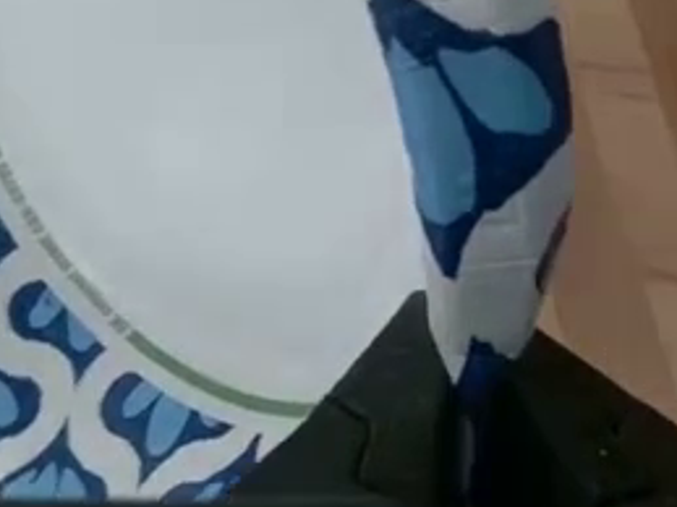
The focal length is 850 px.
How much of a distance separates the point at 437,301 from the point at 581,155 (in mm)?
63

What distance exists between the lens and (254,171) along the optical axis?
0.489ft

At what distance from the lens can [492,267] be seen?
0.080 meters

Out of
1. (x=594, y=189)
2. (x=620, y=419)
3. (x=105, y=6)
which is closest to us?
(x=620, y=419)

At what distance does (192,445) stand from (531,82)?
0.112 metres

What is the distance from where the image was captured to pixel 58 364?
0.179 m

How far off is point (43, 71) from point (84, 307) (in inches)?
1.95

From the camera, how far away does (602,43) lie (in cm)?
12.7

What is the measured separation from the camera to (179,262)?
16.7cm

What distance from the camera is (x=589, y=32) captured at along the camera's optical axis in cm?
12.9

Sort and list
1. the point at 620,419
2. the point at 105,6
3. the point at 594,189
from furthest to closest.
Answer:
the point at 105,6
the point at 594,189
the point at 620,419

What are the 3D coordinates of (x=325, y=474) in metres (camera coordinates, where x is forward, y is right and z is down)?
(0.063, -0.001, 0.016)

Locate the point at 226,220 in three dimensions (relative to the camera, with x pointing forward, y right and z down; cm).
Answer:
(15.7, -2.1, -0.6)

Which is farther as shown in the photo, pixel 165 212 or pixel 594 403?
pixel 165 212

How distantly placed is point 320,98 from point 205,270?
1.81 inches

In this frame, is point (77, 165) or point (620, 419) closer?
point (620, 419)

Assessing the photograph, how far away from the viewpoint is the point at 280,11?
0.134 meters

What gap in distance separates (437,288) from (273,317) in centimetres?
7.7

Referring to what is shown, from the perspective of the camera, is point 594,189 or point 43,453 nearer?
point 594,189

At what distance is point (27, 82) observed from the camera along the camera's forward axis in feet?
0.573

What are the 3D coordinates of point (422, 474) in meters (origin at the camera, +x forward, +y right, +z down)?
(0.064, 0.006, 0.016)

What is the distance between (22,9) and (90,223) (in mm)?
45

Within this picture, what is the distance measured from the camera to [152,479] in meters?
0.165
